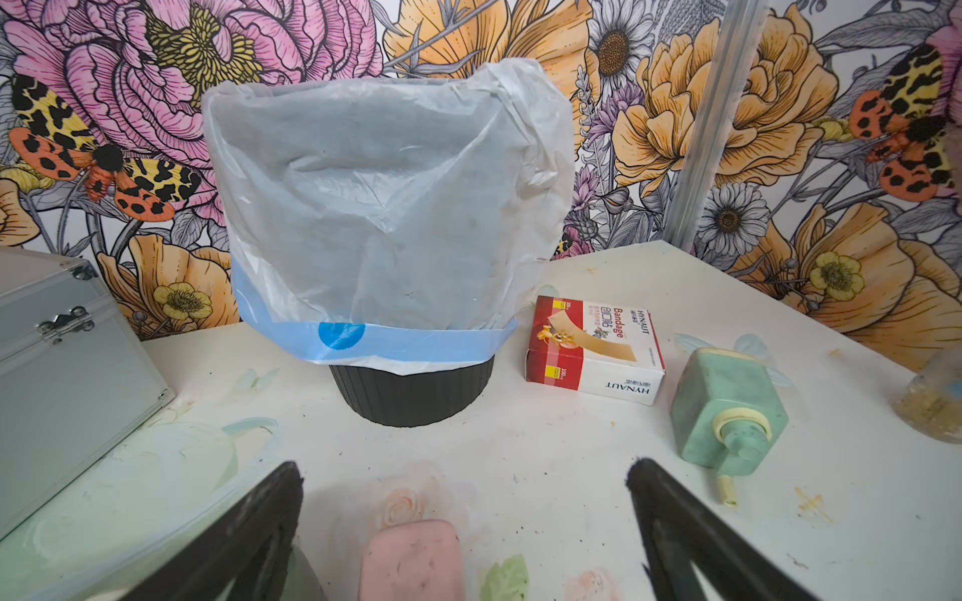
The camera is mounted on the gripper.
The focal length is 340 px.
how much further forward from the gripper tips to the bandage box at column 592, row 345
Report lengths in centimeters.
23.6
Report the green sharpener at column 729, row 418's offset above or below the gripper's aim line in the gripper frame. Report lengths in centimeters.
10.7 down
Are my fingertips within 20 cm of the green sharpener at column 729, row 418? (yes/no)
no
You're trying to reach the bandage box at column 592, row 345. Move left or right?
right
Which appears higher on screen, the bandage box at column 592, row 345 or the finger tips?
the bandage box at column 592, row 345
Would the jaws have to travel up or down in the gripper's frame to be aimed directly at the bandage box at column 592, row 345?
down
